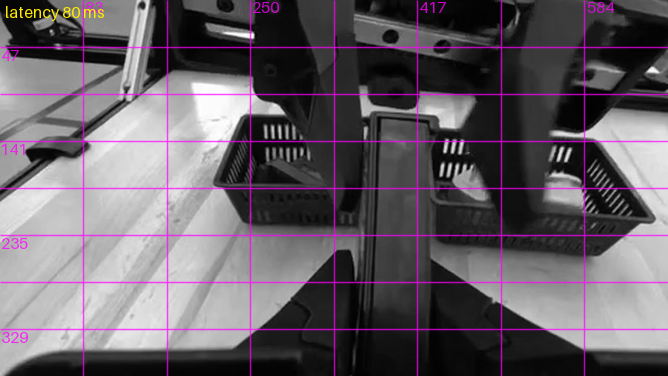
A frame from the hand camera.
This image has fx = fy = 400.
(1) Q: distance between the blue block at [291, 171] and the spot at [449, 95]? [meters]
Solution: 0.287 m
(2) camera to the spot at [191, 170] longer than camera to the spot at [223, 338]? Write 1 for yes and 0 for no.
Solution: 1
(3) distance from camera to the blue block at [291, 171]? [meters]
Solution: 0.345 m
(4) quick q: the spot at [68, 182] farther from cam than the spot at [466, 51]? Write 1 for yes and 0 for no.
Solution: 1
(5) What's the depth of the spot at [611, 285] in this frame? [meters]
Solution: 0.284 m
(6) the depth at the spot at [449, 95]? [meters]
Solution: 0.531 m
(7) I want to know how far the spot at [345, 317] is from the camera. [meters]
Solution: 0.067 m
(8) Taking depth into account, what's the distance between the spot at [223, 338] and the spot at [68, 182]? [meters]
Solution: 0.245 m
